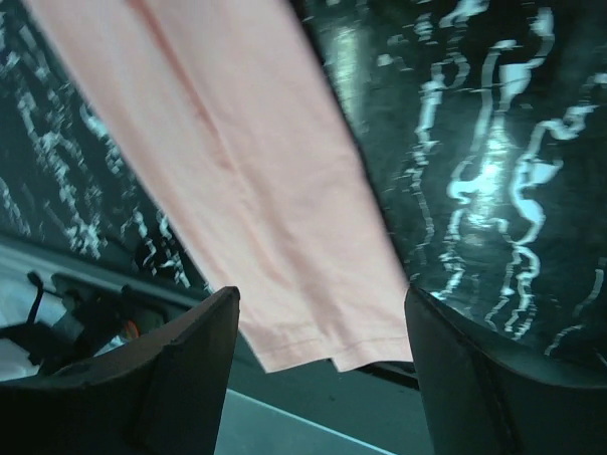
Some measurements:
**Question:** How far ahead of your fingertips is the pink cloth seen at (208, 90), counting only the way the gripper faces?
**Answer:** 21cm in the pointing direction.

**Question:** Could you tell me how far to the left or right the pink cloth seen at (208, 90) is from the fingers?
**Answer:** 9cm to the left to line up with the pink cloth seen at (208, 90).

